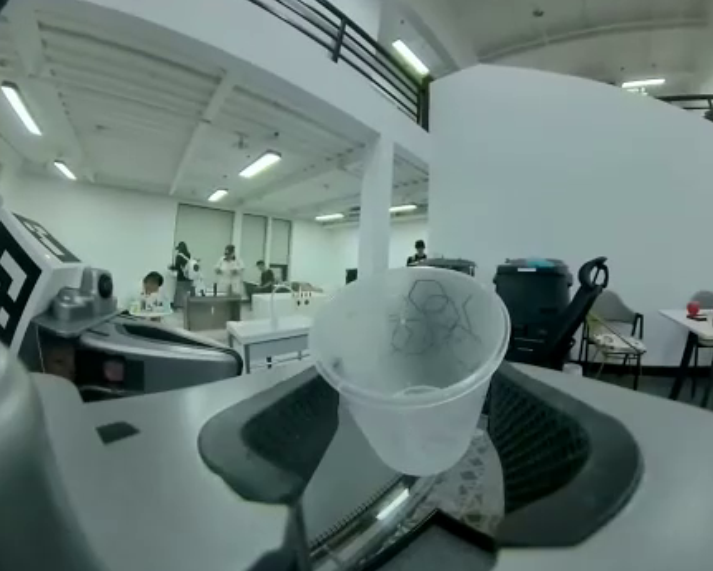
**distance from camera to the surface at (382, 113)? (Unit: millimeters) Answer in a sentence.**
The surface at (382, 113) sits 2194 mm from the camera.

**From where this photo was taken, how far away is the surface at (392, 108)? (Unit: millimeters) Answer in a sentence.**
Seen from the camera, the surface at (392, 108) lies at a depth of 2265 mm.

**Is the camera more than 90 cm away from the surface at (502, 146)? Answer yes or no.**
yes

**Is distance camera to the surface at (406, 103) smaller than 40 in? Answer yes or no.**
no

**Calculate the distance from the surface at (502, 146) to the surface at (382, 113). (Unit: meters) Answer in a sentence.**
As the crow flies, the surface at (502, 146) to the surface at (382, 113) is 1.366 m.

